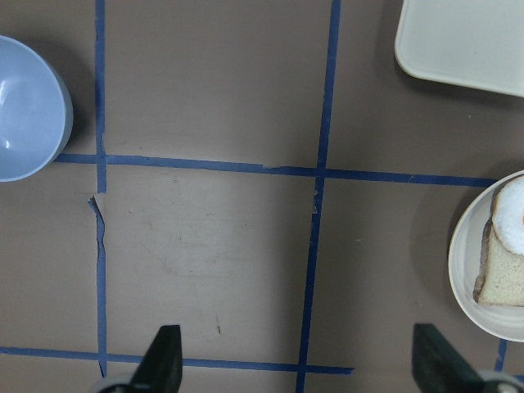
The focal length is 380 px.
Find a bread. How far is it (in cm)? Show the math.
Position in the image: (499, 282)
Edges: (498, 188), (498, 304)
Apparent size = 304 - 188 = 116 px
True size: about 13.3 cm
Depth = focal length * true size / apparent size = 380 * 13.3 / 116 = 43.6 cm
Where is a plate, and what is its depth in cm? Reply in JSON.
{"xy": [503, 321], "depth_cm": 43.7}
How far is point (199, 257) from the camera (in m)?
0.432
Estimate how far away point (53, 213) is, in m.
0.422
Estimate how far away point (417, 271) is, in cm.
43.8
